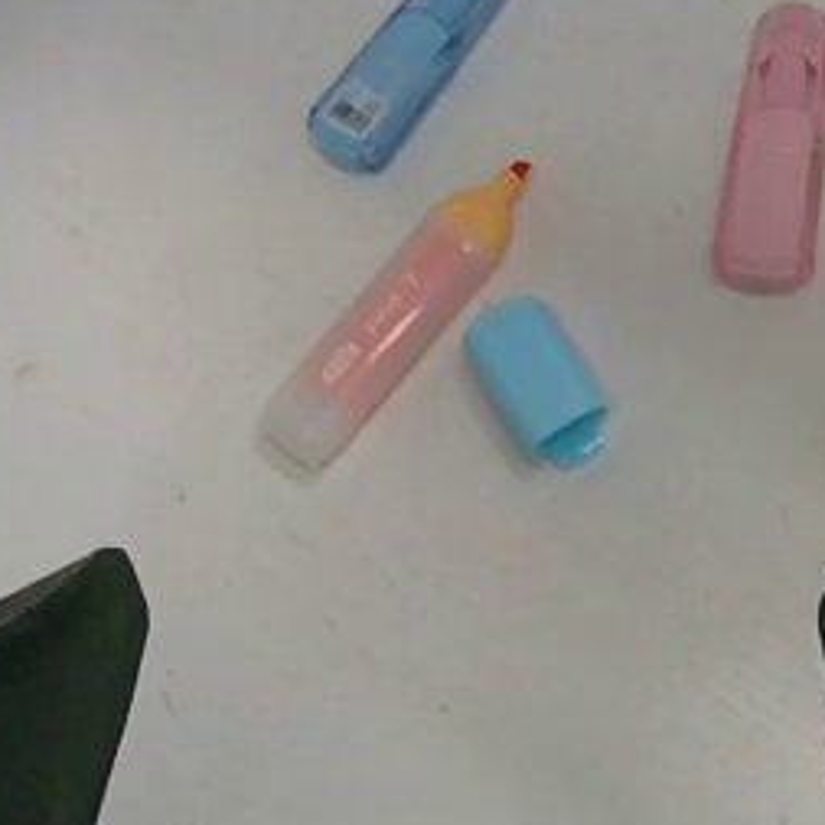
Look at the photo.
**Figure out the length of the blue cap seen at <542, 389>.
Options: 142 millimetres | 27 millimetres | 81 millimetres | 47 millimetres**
47 millimetres

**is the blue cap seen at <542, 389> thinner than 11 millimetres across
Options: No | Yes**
No

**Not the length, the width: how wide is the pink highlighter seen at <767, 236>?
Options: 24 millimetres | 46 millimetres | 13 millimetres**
24 millimetres

